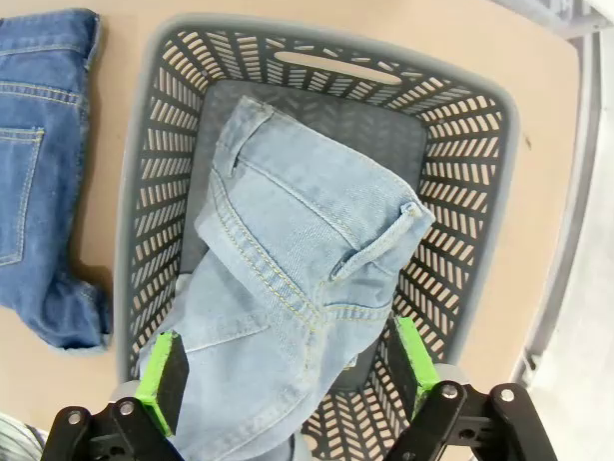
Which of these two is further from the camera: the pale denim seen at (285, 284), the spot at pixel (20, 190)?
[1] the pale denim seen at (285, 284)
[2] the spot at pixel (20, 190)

2

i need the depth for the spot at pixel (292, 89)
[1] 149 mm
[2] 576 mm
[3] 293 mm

3

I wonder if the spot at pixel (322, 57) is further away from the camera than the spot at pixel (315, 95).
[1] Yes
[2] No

2

